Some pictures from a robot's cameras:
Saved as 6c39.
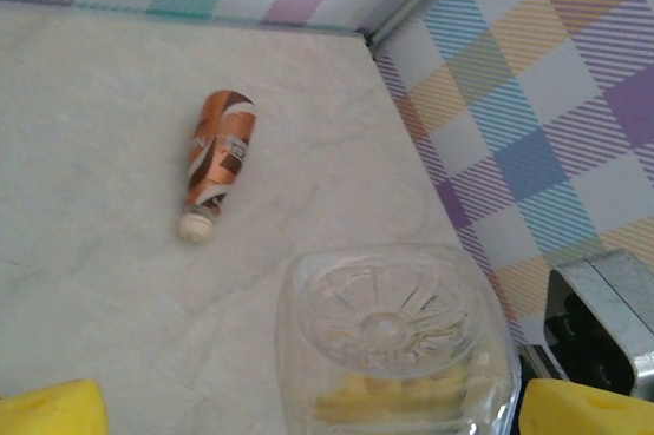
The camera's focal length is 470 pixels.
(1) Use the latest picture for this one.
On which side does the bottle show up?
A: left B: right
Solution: A: left
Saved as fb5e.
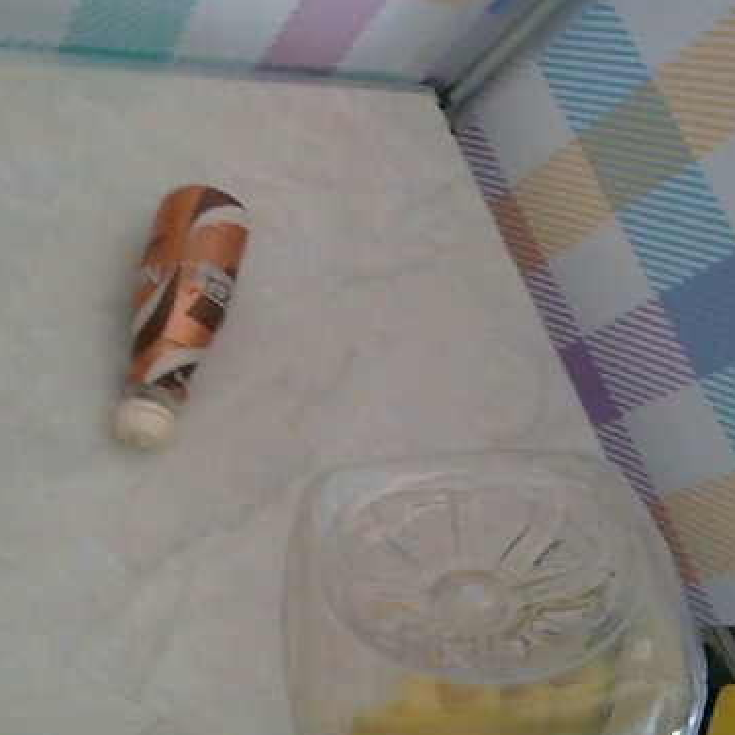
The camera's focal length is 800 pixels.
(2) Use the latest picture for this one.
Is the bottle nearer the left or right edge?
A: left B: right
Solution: A: left
